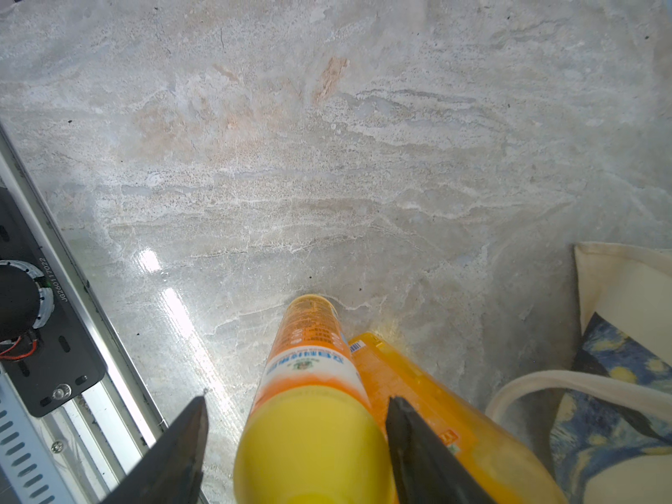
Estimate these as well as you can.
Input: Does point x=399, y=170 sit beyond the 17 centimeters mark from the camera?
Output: Yes.
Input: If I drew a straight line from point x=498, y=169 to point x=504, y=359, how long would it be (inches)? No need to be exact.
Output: Approx. 8 inches.
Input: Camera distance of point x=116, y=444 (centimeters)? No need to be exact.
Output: Approx. 25 centimeters.
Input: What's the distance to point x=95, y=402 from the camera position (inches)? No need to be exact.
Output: Approx. 10 inches.
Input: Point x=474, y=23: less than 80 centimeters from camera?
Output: Yes.
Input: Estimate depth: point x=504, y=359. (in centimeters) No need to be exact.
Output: Approx. 33 centimeters.
